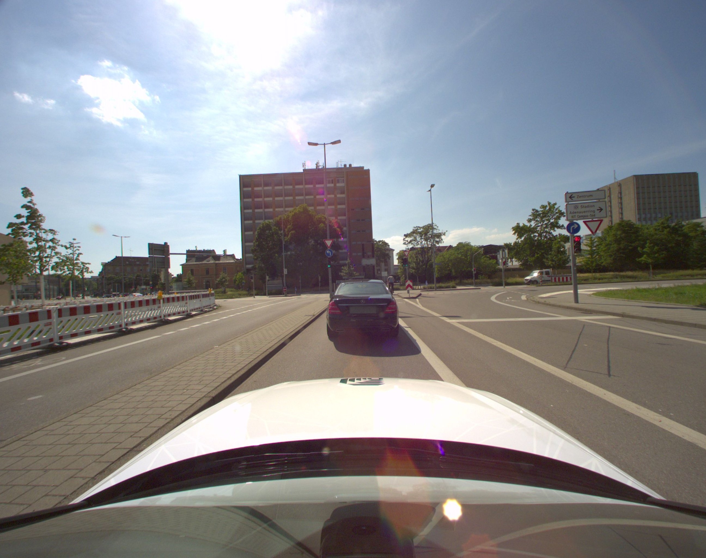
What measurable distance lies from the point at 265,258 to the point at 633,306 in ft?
184

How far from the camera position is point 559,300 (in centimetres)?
1379

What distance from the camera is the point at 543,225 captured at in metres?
53.1

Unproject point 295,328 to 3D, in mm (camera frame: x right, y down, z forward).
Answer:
(-1818, 1473, 7632)

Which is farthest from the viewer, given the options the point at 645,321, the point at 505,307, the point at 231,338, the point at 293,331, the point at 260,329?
the point at 505,307

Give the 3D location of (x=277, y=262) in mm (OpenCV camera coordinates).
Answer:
(-16972, -3100, 55939)

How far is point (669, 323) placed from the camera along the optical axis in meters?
7.87

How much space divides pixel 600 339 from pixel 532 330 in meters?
1.48

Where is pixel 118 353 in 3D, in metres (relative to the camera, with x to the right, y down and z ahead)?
(-5.74, 1.80, 6.33)

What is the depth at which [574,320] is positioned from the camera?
28.8 feet

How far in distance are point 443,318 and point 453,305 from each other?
4671mm

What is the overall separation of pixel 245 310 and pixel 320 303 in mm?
4393

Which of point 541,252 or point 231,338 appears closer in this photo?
point 231,338

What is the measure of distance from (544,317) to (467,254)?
41.7 m

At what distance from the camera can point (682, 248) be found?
180 ft

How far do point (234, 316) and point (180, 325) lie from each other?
2.35m

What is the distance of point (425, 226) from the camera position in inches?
2906

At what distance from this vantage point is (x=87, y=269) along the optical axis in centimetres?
2159

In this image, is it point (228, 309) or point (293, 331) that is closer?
point (293, 331)

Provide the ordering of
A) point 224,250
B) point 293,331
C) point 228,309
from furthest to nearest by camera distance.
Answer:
point 224,250 → point 228,309 → point 293,331

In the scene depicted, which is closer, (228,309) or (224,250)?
(228,309)

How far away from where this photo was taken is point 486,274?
60703mm

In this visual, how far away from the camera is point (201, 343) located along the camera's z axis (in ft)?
22.0
